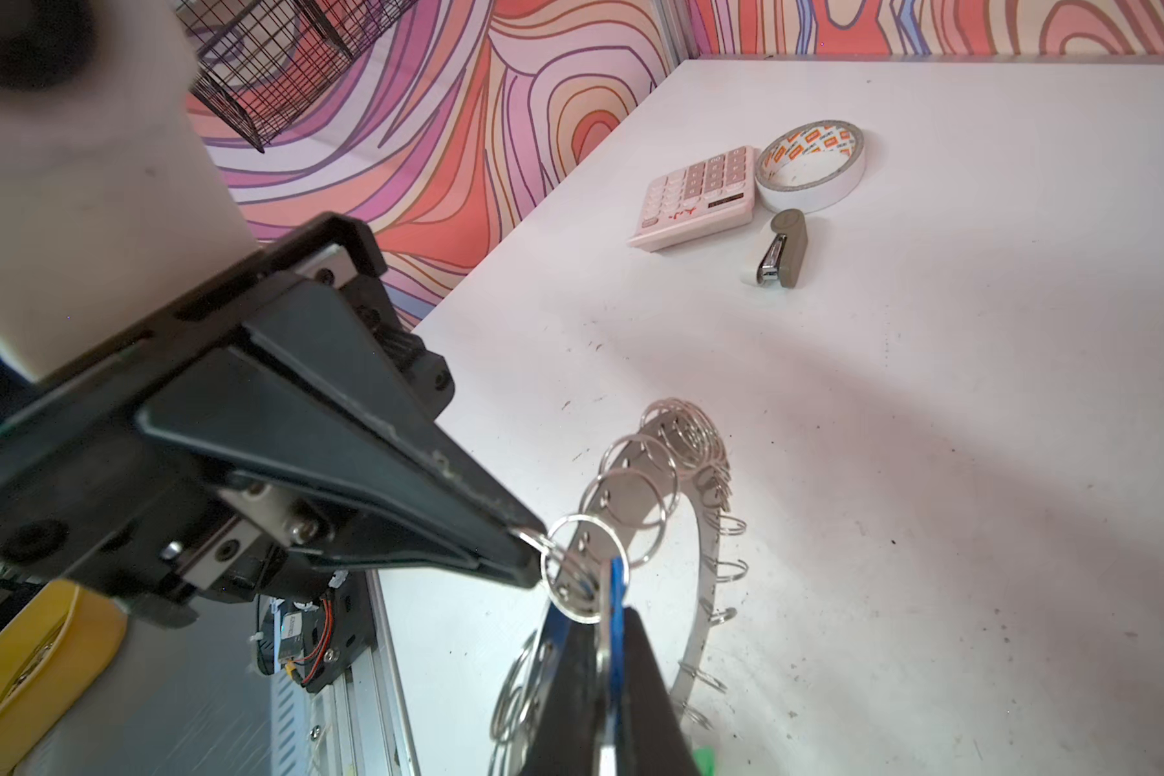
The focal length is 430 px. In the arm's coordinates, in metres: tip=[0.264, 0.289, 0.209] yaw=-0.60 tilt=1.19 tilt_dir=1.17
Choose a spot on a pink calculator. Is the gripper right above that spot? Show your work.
Pink calculator: pixel (696, 194)
Going straight down, the gripper lands at: (753, 707)
Offset right in the image ≈ 0.040 m (as if seen from straight overhead; perspective puts the point's pixel left of the landing spot)
Offset up in the image ≈ 0.400 m
Image right, in the arm's axes = (cos(yaw), sin(yaw)) = (cos(-0.60), sin(-0.60)) = (0.825, -0.565)
Image up, in the arm's axes = (-sin(yaw), cos(yaw)) = (0.565, 0.825)
Move = offset right * image right + offset up * image up = 0.040 * (0.825, -0.565) + 0.400 * (0.565, 0.825) = (0.259, 0.307) m
New position = tip + move = (0.264, 0.289) + (0.259, 0.307) = (0.523, 0.596) m
Distance to move = sqrt(0.259^2 + 0.307^2) = 0.402 m
Lined up (within 0.02 m)? 0.402 >= 0.02, so no
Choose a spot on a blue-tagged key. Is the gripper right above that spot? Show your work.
Blue-tagged key: pixel (616, 634)
Going straight down, the gripper lands at: (753, 707)
Offset right in the image ≈ 0.010 m (as if seen from straight overhead; perspective puts the point's pixel left of the landing spot)
Offset up in the image ≈ -0.003 m
Image right, in the arm's axes = (cos(yaw), sin(yaw)) = (cos(-0.60), sin(-0.60)) = (0.825, -0.565)
Image up, in the arm's axes = (-sin(yaw), cos(yaw)) = (0.565, 0.825)
Move = offset right * image right + offset up * image up = 0.010 * (0.825, -0.565) + (-0.003) * (0.565, 0.825) = (0.007, -0.008) m
New position = tip + move = (0.264, 0.289) + (0.007, -0.008) = (0.271, 0.281) m
Distance to move = sqrt(0.007^2 + (-0.008)^2) = 0.011 m
Lined up (within 0.02 m)? 0.011 < 0.02, so yes
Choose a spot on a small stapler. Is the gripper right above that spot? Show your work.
Small stapler: pixel (783, 244)
Going straight down, the gripper lands at: (753, 707)
Offset right in the image ≈ 0.097 m
Offset up in the image ≈ 0.289 m
Image right, in the arm's axes = (cos(yaw), sin(yaw)) = (cos(-0.60), sin(-0.60)) = (0.825, -0.565)
Image up, in the arm's axes = (-sin(yaw), cos(yaw)) = (0.565, 0.825)
Move = offset right * image right + offset up * image up = 0.097 * (0.825, -0.565) + 0.289 * (0.565, 0.825) = (0.243, 0.184) m
New position = tip + move = (0.264, 0.289) + (0.243, 0.184) = (0.507, 0.473) m
Distance to move = sqrt(0.243^2 + 0.184^2) = 0.305 m
Lined up (within 0.02 m)? 0.305 >= 0.02, so no
